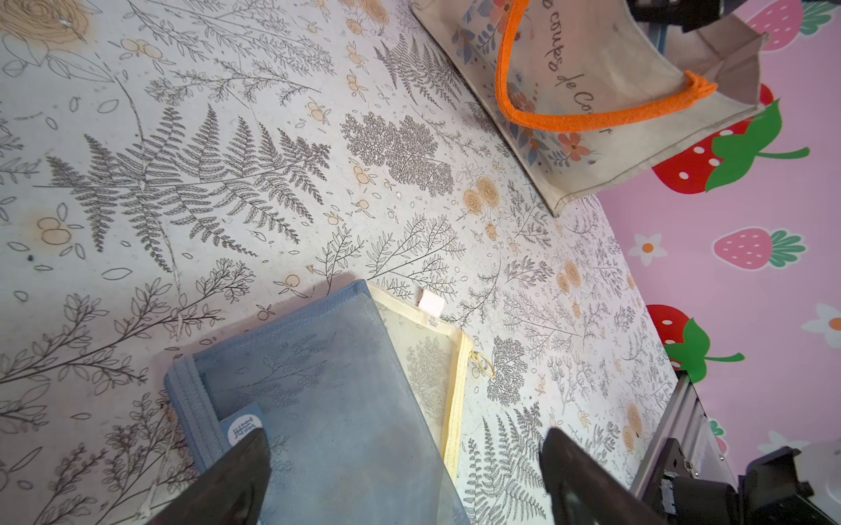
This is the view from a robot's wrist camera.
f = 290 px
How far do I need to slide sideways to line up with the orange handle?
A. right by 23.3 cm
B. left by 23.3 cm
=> A.
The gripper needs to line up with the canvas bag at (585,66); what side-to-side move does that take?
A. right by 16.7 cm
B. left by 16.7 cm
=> A.
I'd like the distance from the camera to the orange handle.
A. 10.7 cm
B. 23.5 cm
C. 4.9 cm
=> B.
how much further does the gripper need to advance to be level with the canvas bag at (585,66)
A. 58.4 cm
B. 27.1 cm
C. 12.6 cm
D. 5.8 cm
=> B.
